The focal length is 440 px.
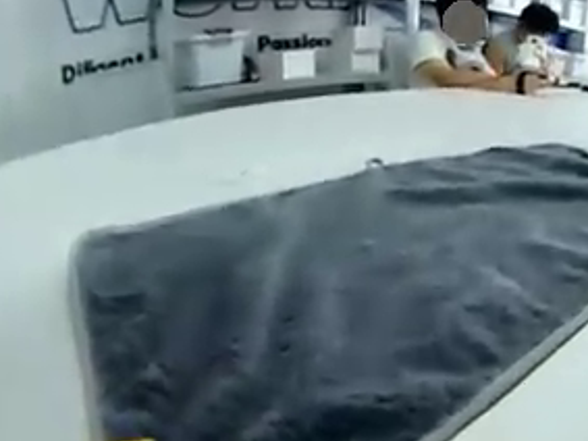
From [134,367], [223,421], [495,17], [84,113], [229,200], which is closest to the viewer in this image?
[223,421]

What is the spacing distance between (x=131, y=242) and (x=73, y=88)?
7.930ft

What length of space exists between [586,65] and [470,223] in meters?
4.959

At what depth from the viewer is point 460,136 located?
710mm

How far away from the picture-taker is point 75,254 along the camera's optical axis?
35.8 cm

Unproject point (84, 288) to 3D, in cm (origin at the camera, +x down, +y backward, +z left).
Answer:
(4.8, -31.2, 16.7)

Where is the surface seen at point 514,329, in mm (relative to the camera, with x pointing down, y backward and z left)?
(65, -228, -128)

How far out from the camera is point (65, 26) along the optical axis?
2231 millimetres

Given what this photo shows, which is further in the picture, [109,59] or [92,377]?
[109,59]

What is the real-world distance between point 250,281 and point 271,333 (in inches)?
2.36

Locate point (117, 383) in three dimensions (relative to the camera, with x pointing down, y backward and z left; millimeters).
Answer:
(86, -221, 104)

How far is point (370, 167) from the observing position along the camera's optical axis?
55.3 centimetres

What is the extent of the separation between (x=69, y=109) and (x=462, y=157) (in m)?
2.469

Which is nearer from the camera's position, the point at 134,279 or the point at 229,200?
the point at 134,279

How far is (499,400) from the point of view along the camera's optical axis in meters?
0.188

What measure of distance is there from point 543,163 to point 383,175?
23.6 centimetres

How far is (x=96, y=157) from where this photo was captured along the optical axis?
0.797 metres

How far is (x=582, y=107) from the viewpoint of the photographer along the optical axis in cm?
112.8

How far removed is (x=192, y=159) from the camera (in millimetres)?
682

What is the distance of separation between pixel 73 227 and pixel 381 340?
0.392m

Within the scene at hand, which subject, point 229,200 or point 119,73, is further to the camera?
point 119,73

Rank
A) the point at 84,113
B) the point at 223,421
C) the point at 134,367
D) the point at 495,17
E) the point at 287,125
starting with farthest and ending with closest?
1. the point at 495,17
2. the point at 84,113
3. the point at 287,125
4. the point at 134,367
5. the point at 223,421

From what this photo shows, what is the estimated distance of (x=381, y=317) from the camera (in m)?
0.248
